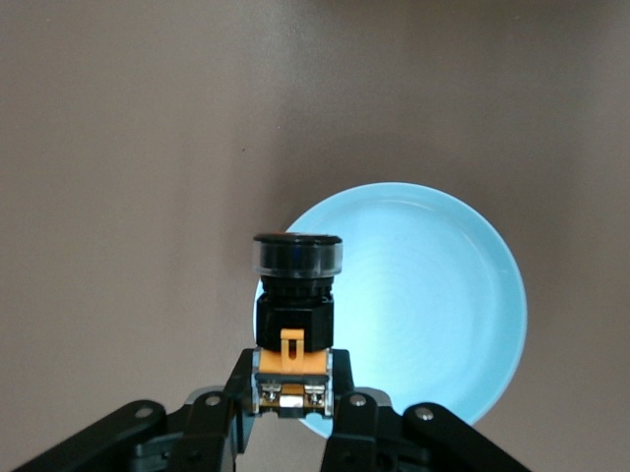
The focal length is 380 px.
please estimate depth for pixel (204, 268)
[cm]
roughly 27.2 cm
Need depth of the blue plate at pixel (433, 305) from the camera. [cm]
roughly 26.9 cm
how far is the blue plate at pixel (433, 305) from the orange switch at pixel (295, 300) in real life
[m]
roughly 0.159 m
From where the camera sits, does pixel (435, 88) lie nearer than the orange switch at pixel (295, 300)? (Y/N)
N
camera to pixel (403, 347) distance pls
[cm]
roughly 27.1 cm
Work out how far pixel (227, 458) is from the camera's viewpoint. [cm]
roughly 9.5 cm
